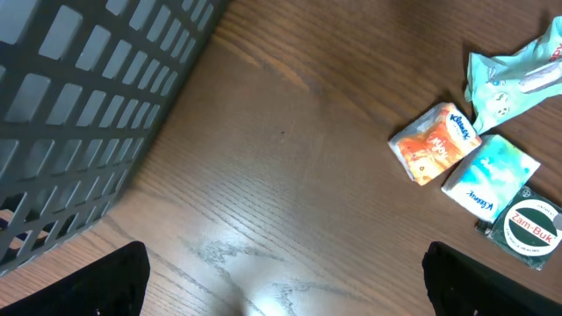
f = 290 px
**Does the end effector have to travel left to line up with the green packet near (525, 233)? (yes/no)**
No.

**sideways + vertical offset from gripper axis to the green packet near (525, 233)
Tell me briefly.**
It's 239 mm to the right and 115 mm down.

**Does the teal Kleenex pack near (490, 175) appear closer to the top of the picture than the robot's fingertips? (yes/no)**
Yes.

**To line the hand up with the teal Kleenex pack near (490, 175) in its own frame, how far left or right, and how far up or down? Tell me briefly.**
Go 201 mm to the right and 63 mm down.

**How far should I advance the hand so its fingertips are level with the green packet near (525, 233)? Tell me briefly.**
About 147 mm along the axis.

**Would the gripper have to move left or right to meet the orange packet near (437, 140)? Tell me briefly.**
Right, judging by the image.

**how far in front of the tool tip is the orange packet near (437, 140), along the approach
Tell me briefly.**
About 182 mm along the axis.

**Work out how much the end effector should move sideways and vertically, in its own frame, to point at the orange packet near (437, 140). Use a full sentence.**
Move the gripper 149 mm to the right and 31 mm down.

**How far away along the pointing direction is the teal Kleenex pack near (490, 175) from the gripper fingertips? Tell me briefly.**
Around 168 mm forward.

